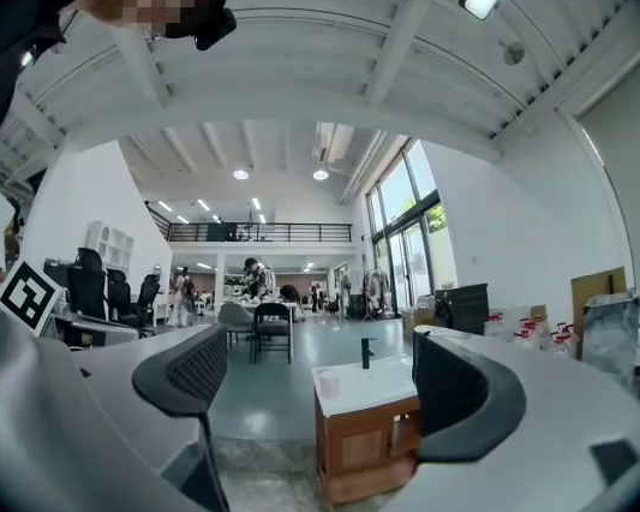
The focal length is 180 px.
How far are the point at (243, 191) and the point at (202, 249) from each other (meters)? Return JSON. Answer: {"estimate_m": 2.685}
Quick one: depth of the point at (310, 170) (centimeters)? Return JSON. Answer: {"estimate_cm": 647.5}
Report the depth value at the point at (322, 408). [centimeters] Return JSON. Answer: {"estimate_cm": 58.6}
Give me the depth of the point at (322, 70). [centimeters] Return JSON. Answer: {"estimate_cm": 102.9}
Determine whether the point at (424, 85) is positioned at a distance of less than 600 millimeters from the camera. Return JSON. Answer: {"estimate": false}
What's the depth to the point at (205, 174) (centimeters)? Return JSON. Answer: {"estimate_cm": 611.1}
